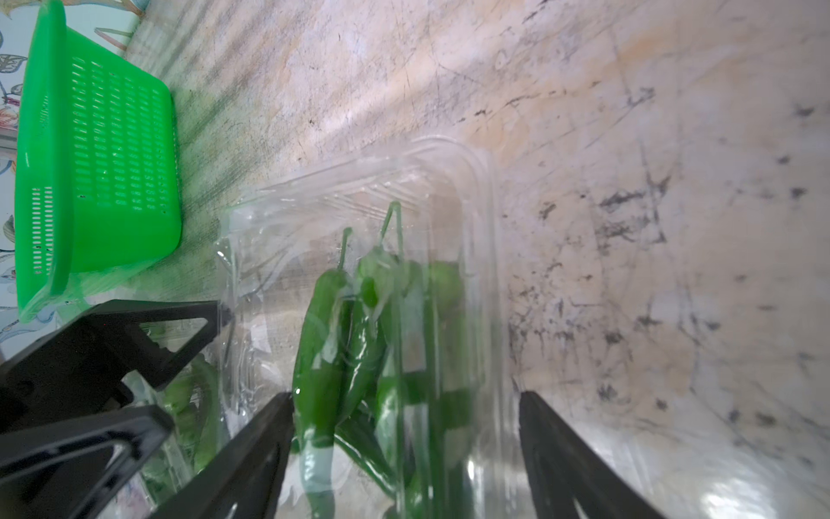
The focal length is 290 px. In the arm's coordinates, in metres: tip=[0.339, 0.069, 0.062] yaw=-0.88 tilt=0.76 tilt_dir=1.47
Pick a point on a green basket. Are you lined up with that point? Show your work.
Green basket: pixel (96, 188)
Going straight down, the gripper lands at: (469, 366)
Gap right in the image ~ -0.324 m
Gap up in the image ~ 0.107 m
Image right, in the arm's axes = (cos(yaw), sin(yaw)) = (cos(-0.88), sin(-0.88)) = (0.637, -0.771)
Image up, in the arm's axes = (-sin(yaw), cos(yaw)) = (0.771, 0.637)
Move = gap right * image right + gap up * image up = -0.324 * (0.637, -0.771) + 0.107 * (0.771, 0.637) = (-0.124, 0.318) m
New position = tip + move = (0.339, 0.069) + (-0.124, 0.318) = (0.215, 0.387) m
Distance to move = sqrt((-0.124)**2 + 0.318**2) = 0.341 m
Lined up (within 0.02 m)? 0.341 >= 0.02, so no
